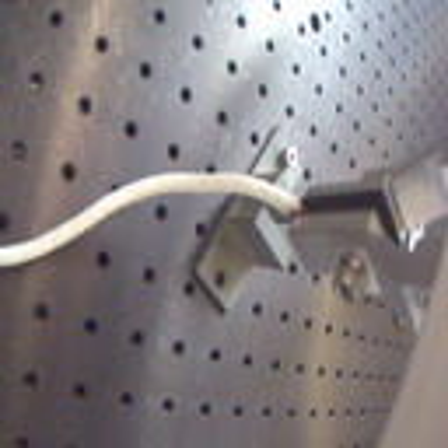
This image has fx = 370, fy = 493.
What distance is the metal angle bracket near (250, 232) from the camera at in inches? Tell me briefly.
That's 8 inches.
